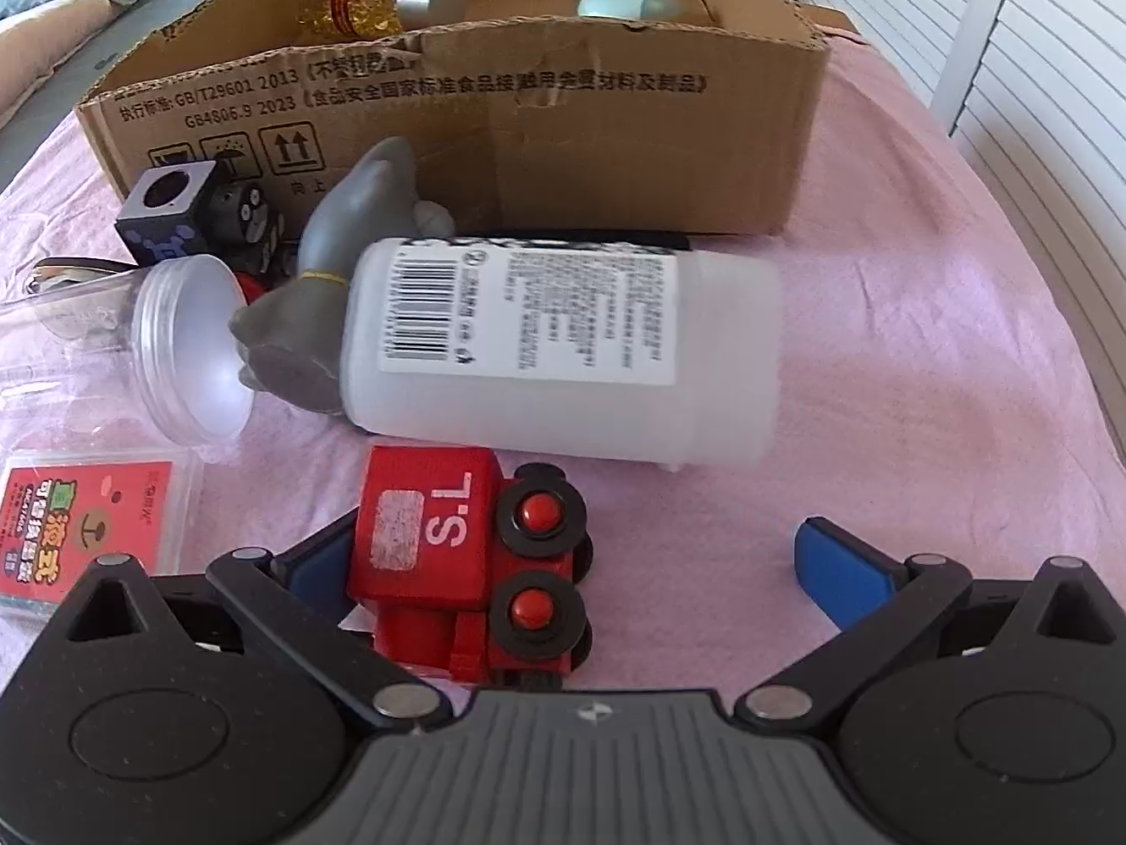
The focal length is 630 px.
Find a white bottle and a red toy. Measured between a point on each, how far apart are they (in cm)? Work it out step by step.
White bottle: at (622, 351), depth ≈ 11.2 cm
Red toy: at (467, 561), depth ≈ 10.9 cm
Difference in the image plane ≈ 4.7 cm
Depth difference = 11.2 − 10.9 = 0.3 cm
Straight-line distance = √(difference in the image plane² + depth difference²) = √(4.7² + 0.3²) = 4.7 cm
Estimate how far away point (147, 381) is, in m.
0.128
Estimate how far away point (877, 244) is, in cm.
21.9
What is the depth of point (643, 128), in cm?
17.3
